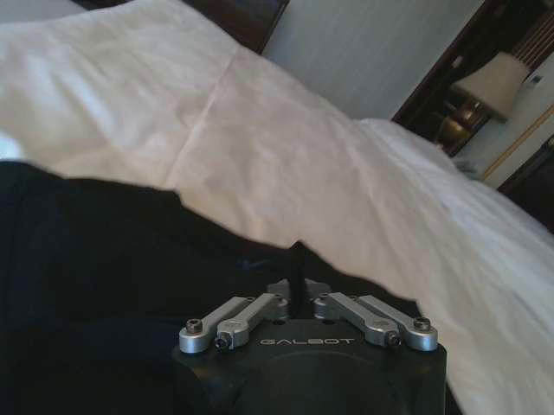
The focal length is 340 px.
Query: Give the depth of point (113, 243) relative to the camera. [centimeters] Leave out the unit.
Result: 23.0
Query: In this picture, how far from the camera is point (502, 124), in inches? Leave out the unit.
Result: 91.7
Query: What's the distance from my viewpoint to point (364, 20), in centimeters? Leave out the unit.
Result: 310.9
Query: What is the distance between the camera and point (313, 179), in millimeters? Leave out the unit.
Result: 616
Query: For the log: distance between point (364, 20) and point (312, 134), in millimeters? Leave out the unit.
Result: 2841
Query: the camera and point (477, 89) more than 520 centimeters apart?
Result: No.
